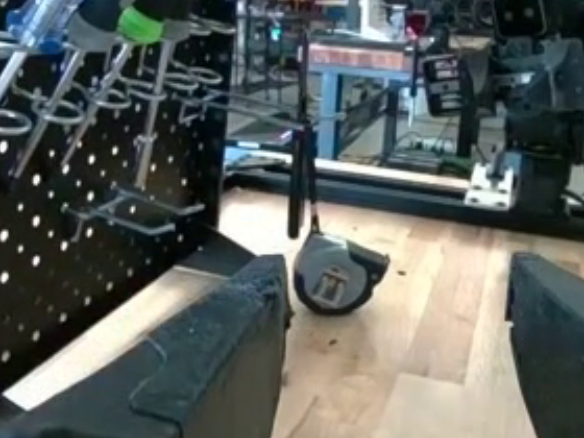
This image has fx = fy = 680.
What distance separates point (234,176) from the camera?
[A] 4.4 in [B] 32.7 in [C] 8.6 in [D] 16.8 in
[B]
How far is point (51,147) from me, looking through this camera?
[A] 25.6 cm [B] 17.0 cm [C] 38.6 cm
[C]
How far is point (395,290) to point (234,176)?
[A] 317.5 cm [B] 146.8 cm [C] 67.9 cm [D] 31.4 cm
[D]
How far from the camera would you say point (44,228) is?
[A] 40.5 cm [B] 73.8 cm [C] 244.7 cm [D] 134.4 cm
[A]
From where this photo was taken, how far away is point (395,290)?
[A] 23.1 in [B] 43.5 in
[A]
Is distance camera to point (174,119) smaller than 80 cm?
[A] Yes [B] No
[A]
